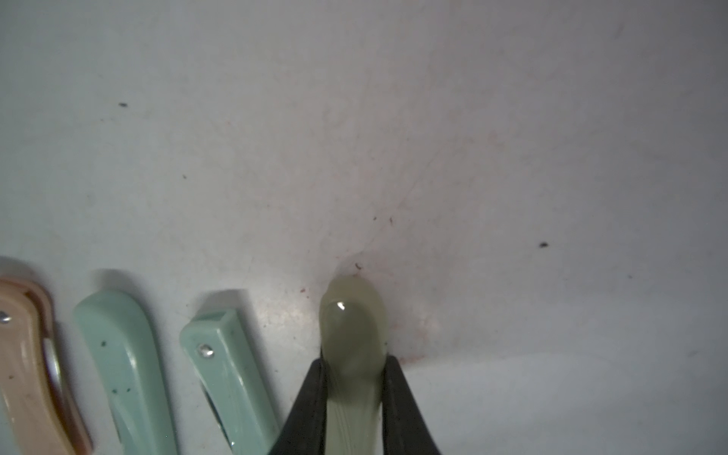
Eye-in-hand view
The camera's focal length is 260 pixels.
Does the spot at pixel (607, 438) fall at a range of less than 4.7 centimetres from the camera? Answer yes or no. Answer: No.
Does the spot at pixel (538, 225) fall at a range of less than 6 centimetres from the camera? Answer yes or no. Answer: No.
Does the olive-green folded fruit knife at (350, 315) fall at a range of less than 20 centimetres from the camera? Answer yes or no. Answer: Yes.
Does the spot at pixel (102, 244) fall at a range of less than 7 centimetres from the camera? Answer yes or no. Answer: No.
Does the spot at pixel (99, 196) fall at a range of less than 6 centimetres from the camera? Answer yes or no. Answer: No.
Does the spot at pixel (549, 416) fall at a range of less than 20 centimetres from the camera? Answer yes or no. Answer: Yes.
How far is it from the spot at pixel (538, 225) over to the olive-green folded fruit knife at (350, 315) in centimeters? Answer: 6.3 centimetres.
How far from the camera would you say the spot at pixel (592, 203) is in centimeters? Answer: 7.4 centimetres.
